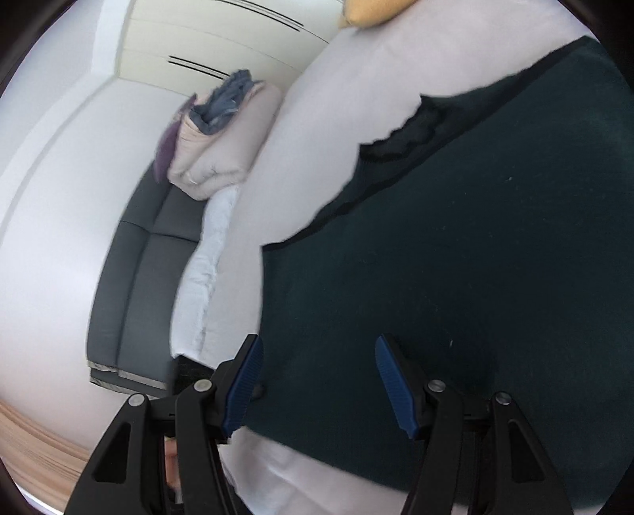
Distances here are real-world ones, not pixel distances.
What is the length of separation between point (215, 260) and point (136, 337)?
0.721 meters

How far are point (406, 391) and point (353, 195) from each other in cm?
20.0

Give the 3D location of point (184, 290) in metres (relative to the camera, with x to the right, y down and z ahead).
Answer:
(-0.598, 0.090, 1.006)

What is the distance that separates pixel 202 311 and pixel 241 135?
0.823 meters

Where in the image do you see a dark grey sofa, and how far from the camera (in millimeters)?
(135, 277), 1154 millimeters

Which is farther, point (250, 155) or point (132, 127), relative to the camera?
point (132, 127)

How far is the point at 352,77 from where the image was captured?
373 millimetres

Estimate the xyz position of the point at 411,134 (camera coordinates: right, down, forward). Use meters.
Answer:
(0.089, -0.126, 0.186)

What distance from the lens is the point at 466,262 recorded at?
0.401 feet

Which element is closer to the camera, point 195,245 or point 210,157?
point 210,157

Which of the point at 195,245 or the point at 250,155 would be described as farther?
the point at 195,245

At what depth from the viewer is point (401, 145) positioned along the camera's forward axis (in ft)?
0.636

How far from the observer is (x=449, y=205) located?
138 millimetres

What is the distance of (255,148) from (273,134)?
17.9 centimetres

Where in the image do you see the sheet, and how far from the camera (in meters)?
(317, 138), 0.416 meters

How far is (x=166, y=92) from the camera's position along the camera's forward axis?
1.687 m

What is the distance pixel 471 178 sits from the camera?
12.7 centimetres

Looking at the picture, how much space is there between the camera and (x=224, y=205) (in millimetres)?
1129

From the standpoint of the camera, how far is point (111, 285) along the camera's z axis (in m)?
1.059
